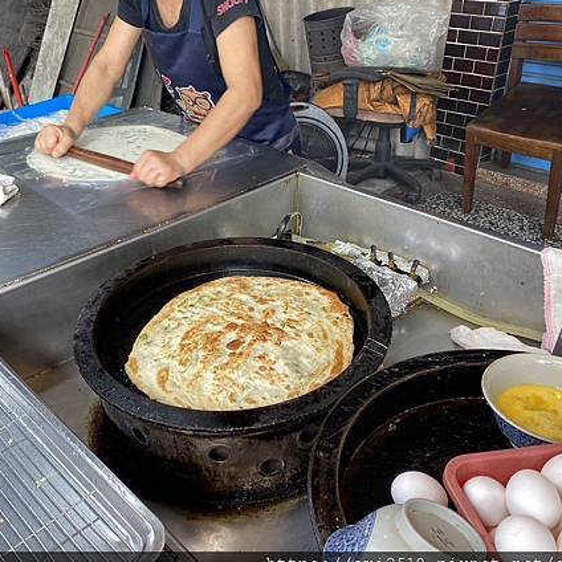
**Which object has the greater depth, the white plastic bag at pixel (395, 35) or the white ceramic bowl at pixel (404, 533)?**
The white plastic bag sits farther back.

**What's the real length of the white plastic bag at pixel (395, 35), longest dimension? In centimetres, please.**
It's about 40.5 centimetres long.

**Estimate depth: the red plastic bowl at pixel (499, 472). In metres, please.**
It's roughly 0.873 metres from the lens.

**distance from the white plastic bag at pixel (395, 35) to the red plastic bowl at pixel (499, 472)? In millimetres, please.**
Close to 2655 millimetres.

